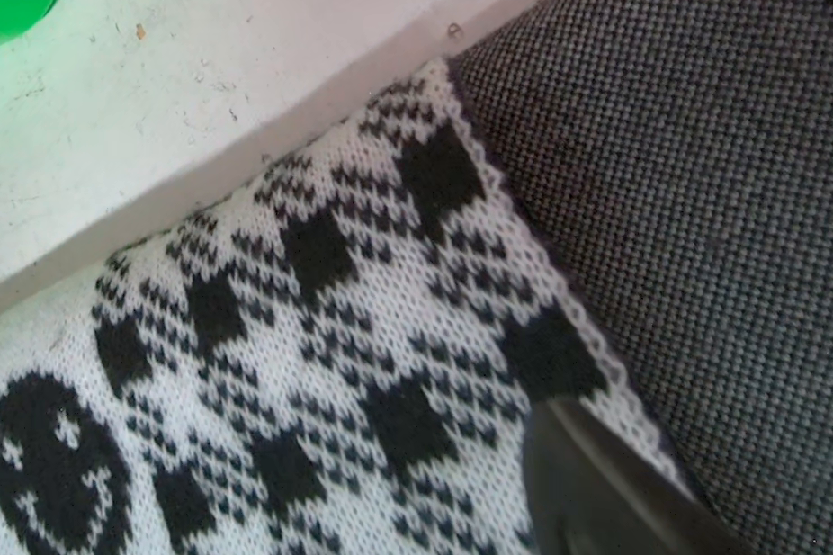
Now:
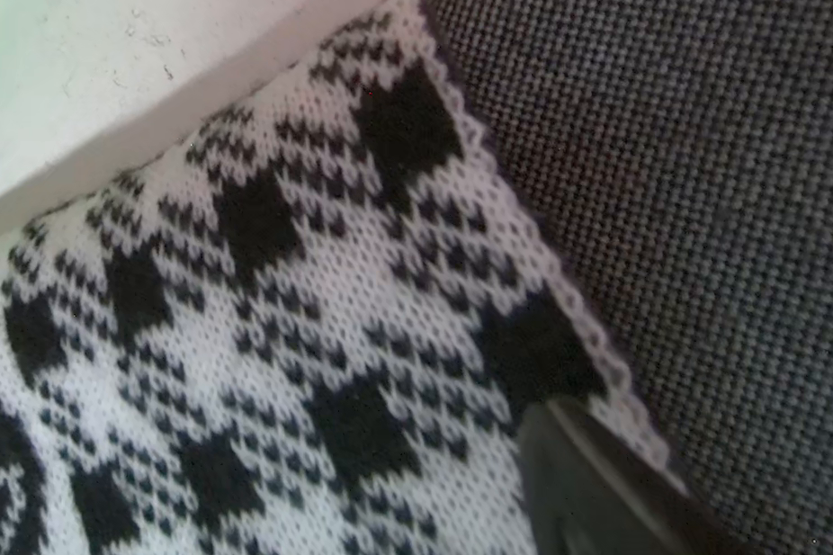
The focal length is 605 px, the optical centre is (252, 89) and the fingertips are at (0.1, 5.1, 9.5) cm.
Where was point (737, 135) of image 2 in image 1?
[722, 178]
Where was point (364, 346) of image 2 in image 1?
[409, 353]
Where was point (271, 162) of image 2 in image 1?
[329, 201]
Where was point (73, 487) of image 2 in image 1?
[155, 485]
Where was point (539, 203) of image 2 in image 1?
[559, 233]
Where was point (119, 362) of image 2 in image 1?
[199, 371]
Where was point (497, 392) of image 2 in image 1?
[519, 389]
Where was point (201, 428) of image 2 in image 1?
[271, 427]
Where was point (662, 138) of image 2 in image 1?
[661, 181]
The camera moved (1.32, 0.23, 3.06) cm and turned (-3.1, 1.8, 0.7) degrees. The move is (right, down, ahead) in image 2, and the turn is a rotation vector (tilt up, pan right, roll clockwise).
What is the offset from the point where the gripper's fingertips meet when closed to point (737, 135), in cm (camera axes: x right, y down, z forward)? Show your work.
In image 1: (722, 178)
Lens distortion: small
Without the rotation = (722, 178) rotated by (3.1, -1.8, -0.7) degrees = (690, 138)
Parallax in x = 690 − 737 = -47 px
Pixels from centre = 690 − 252 = 438 px
Depth = (focal length × move right − pixels from centre × move ahead) ÷ parallax = (605 × 1.32 − 438 × 3.06) ÷ (-47) = (798.6 − 1340.28) ÷ (-47) = -541.68 ÷ (-47) = 11.5 cm
Right of the camera = (x − centre x) × depth ÷ focal length = (737 − 252) × 11.5 ÷ 605 = 9.2 cm
Down from the camera = (y − centre y) × depth ÷ focal length = (135 − 89) × 11.5 ÷ 605 = 0.9 cm
From the fingertips = (right, down, depth) − fingertips = (9.2, 0.9, 11.5) − (0.1, 5.1, 9.5) = (9.1, -4.2, 2.0) cm
Between the fingers? no
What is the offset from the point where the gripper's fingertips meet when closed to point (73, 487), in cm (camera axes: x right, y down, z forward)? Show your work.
In image 1: (155, 485)
Lens distortion: small
Without the rotation = (155, 485) rotated by (3.1, -1.8, -0.7) degrees = (143, 443)
Parallax in x = 143 − 73 = 70 px
Pixels from centre = 143 − 252 = -109 px
Depth = (focal length × move right − pixels from centre × move ahead) ÷ parallax = (605 × 1.32 − (-109) × 3.06) ÷ 70 = (798.6 − (-333.54)) ÷ 70 = 1132.14 ÷ 70 = 16.2 cm
Right of the camera ≈ -4.8 cm
Down from the camera ≈ 10.0 cm
From the fingertips = (right, down, depth) − fingertips = (-4.8, 10.0, 16.2) − (0.1, 5.1, 9.5) = (-4.9, 4.9, 6.7) cm
Between the fingers? no
